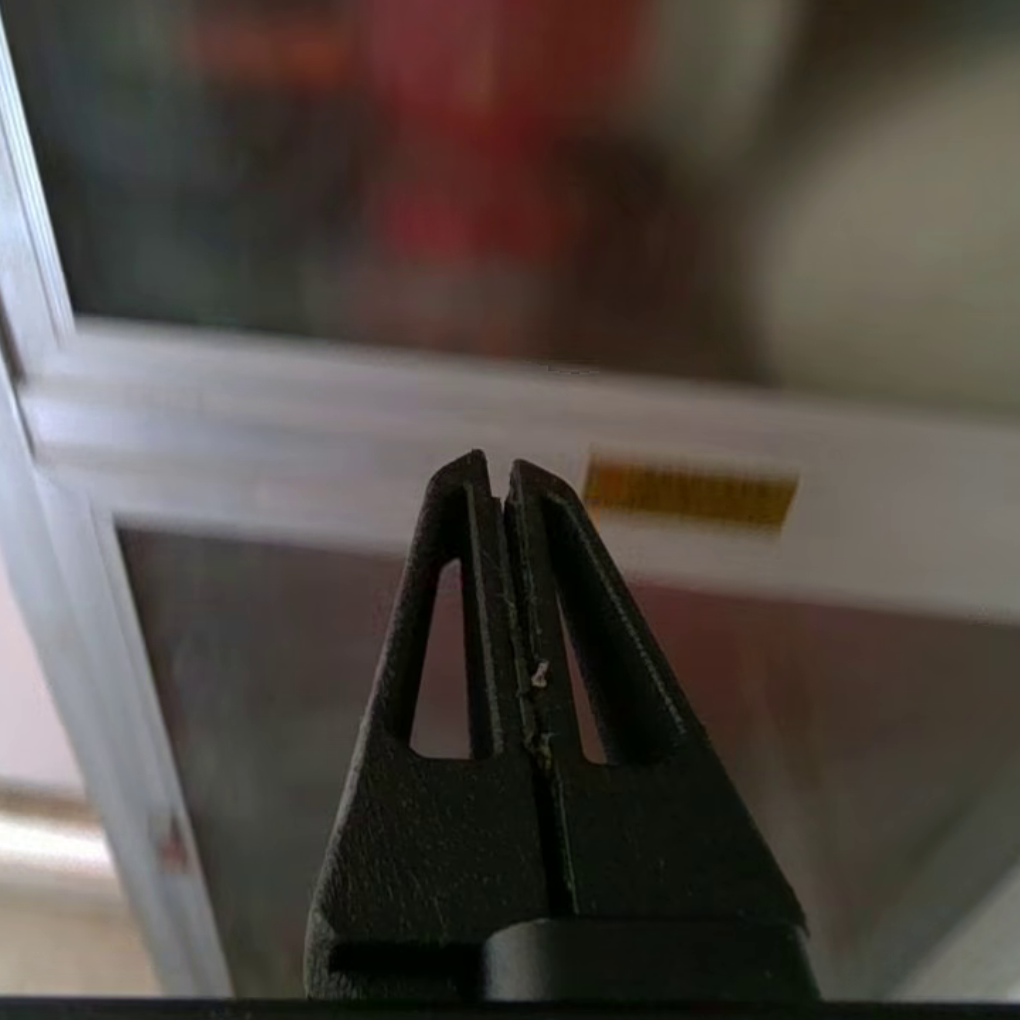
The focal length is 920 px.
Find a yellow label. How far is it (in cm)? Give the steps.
Pixel: (690, 493)
Endpoints: (584, 484), (791, 505)
Apparent size = √((791 − 584)² + (505 − 484)²) = 208 px
Actual size ≈ 9.1 cm
Distance from the camera = focal length × actual size ÷ apparent size = 920 × 9.1 ÷ 208 = 40.2 cm
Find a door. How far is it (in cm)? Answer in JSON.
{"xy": [391, 169], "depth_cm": 33.7}
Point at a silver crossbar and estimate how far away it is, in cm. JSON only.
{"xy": [363, 425], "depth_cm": 40.7}
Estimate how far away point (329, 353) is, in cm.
39.0
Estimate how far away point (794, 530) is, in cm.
41.0
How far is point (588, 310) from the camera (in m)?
0.36
